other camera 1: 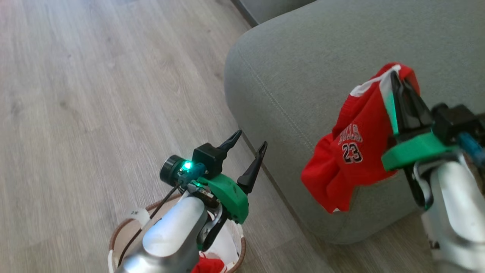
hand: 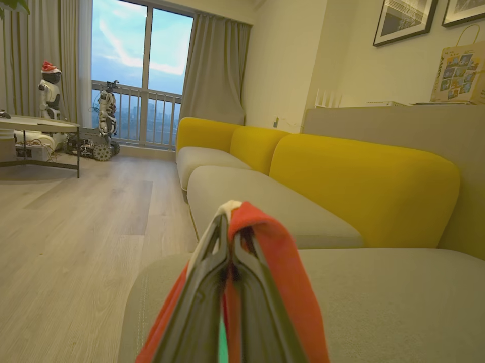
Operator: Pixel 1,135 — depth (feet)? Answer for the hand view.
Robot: That's 6.3 feet.
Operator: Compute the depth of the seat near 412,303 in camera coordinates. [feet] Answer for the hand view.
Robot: The camera is 1.7 feet from the seat near 412,303.
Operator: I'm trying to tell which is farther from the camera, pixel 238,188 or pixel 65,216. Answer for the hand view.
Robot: Looks like pixel 65,216.
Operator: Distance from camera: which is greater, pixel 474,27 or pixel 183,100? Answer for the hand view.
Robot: It would be pixel 183,100.
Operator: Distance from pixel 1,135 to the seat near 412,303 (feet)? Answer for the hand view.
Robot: Estimated: 9.1 feet.
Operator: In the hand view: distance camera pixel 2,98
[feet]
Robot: Depth: 8.1 feet.
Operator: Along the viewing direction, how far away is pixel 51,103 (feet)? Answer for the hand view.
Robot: It's about 9.2 feet away.
